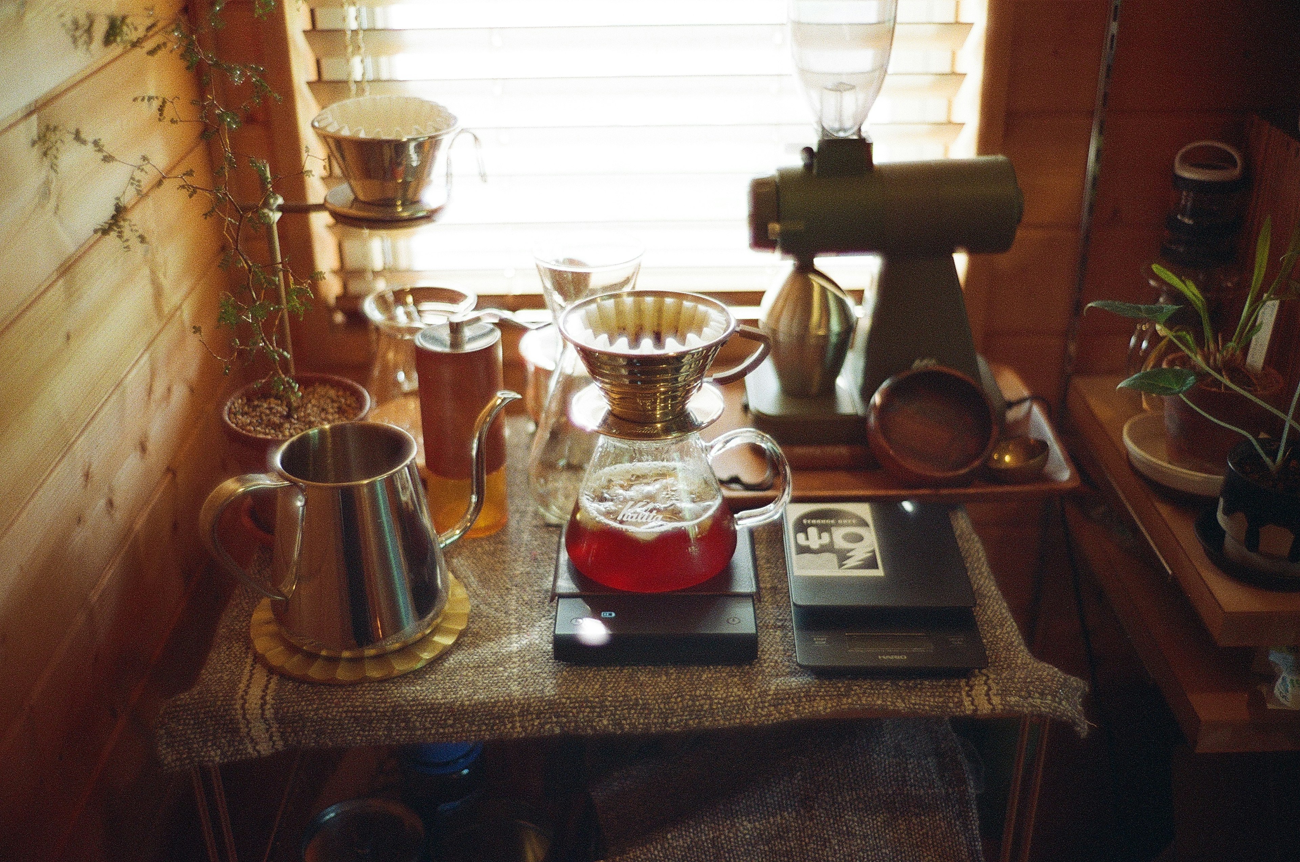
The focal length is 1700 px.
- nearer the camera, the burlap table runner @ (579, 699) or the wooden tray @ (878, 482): burlap table runner
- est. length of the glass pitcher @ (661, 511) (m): 0.152
